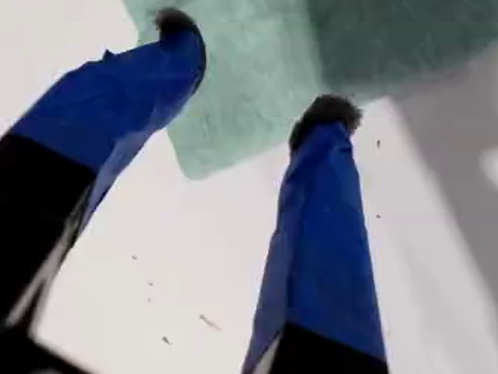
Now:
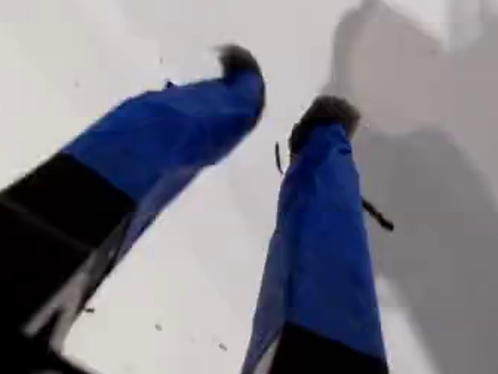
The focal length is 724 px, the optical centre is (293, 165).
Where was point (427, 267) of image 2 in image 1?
out of view
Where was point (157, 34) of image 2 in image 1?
[394, 103]
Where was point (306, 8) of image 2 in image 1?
out of view
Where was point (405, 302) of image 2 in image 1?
out of view
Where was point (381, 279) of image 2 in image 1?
out of view
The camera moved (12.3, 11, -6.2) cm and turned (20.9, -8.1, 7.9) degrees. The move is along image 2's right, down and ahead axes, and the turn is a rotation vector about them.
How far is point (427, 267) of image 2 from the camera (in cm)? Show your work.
In image 1: out of view, so can't triangulate
Depth ≈ 22.7 cm
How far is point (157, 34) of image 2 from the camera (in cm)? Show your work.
In image 1: (394, 103)
Lens distortion: small
With the camera's turn undone = (394, 103) rotated by (-20.9, 8.1, -7.9) degrees = (516, 352)
Parallax in x = 516 - 157 = 359 px
Pixels from centre = 516 - 293 = 223 px
Depth = (focal length · move right - pixels from centre · move ahead) / parallax = (724 · 12.3 - 223 · (-6.2)) / 359 = (8905.2 - (-1382.6)) / 359 = 10287.8 / 359 = 28.7 cm
